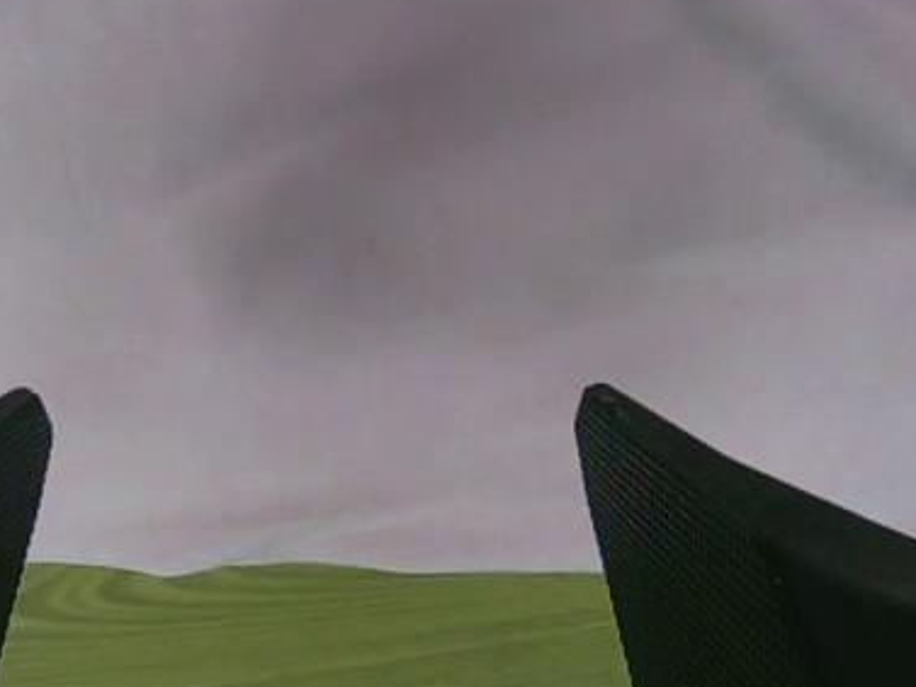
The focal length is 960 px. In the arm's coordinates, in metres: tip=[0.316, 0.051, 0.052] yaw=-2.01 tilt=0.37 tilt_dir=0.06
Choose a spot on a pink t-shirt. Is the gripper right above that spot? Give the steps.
Pink t-shirt: pixel (302, 83)
Spot straight below the gripper: (348, 284)
Error right in the image ≈ -0.007 m
Error up in the image ≈ 0.039 m
Image right, in the arm's axes = (cos(yaw), sin(yaw)) = (cos(-2.01), sin(-2.01)) = (-0.425, -0.905)
Image up, in the arm's axes = (-sin(yaw), cos(yaw)) = (0.905, -0.425)
Move = error right × image right + error up × image up = -0.007 × (-0.425, -0.905) + 0.039 × (0.905, -0.425) = (0.038, -0.010) m
New position = tip + move = (0.316, 0.051) + (0.038, -0.010) = (0.354, 0.041) m
Length of the move = √(0.038² + (-0.010)²) = 0.039 m
Lined up (within 0.02 m)? 0.039 ≥ 0.02, so no
